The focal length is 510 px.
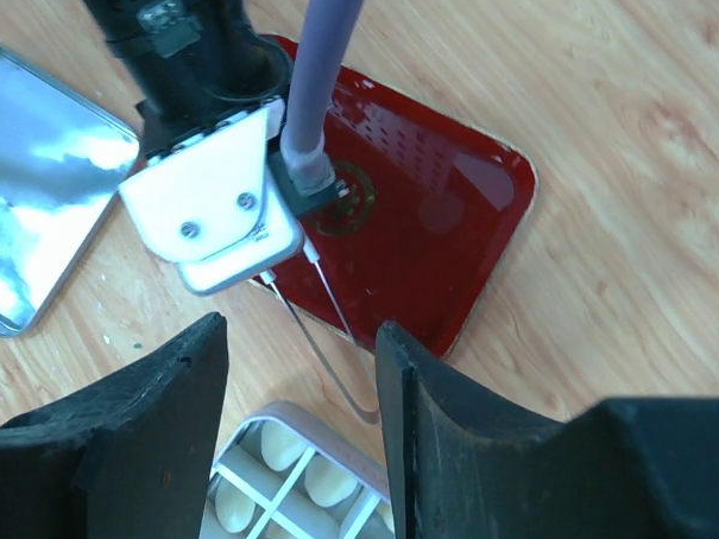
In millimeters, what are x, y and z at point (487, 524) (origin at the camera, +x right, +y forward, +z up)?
(14, 58, -28)

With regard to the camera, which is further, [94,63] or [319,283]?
[94,63]

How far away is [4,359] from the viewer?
0.366 meters

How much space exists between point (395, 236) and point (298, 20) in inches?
7.28

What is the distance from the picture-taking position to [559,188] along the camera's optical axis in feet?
1.199

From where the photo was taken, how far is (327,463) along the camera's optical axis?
0.324 meters

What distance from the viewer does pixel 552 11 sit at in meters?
0.381

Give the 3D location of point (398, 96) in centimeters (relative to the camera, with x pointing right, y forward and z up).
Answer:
(2.8, 36.9, 12.4)

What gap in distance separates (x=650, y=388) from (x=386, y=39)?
1.001 feet

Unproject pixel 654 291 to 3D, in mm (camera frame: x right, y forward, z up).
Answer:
(196, 355, -15)

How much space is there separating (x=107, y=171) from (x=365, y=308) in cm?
22.4

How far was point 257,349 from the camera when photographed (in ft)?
1.181

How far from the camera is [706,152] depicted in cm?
36.4

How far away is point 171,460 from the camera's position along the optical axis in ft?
0.304

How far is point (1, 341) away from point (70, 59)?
0.755 feet

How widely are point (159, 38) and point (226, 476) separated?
0.242 meters

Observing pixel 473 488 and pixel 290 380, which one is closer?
pixel 473 488

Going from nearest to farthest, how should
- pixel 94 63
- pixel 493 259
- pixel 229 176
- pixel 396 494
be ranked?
1. pixel 396 494
2. pixel 229 176
3. pixel 493 259
4. pixel 94 63

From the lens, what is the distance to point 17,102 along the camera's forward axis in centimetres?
38.7

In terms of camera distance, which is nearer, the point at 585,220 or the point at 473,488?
the point at 473,488

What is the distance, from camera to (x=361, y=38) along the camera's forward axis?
385 mm

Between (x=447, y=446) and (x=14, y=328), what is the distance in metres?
0.407

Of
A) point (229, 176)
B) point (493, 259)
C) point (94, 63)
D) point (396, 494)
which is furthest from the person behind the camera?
point (94, 63)
